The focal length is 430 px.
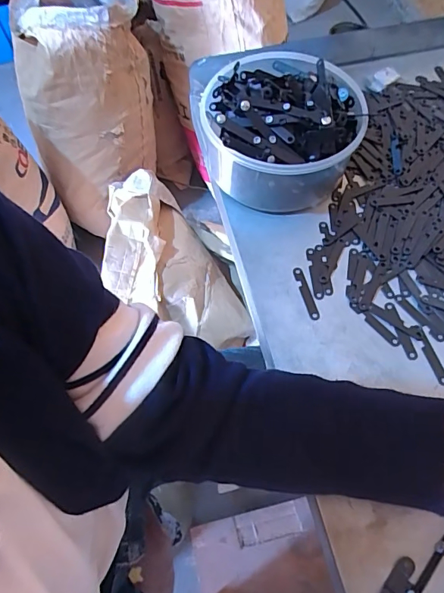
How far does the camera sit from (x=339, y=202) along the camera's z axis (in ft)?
1.414

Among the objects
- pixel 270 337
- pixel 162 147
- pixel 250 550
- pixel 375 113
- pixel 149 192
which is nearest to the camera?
pixel 270 337

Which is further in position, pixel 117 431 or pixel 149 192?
pixel 149 192

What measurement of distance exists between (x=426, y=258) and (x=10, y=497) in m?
0.368

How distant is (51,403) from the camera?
0.766 feet

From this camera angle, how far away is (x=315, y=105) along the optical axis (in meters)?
0.377

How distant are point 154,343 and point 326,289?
185mm

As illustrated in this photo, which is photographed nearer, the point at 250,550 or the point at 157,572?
the point at 157,572

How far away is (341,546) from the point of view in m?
0.298

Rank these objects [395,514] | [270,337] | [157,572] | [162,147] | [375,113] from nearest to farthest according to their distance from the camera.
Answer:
[395,514]
[270,337]
[375,113]
[157,572]
[162,147]

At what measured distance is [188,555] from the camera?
39.90 inches

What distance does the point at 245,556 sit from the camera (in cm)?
100.3

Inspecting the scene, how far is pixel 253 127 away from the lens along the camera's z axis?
38.1cm

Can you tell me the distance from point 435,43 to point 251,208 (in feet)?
1.118

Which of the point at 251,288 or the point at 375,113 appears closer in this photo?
the point at 251,288

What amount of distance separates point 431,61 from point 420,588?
0.551m

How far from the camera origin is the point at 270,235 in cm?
41.7

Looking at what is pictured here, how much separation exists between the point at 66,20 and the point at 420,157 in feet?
2.653

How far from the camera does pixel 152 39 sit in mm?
1314

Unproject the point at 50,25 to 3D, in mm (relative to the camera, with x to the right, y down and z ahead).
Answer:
(-354, -559, 895)

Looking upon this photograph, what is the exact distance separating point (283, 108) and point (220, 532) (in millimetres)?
979

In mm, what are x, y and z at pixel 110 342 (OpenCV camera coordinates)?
(-64, 26, 247)

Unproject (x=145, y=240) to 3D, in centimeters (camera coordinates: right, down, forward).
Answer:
(-18.4, -13.3, 103.5)
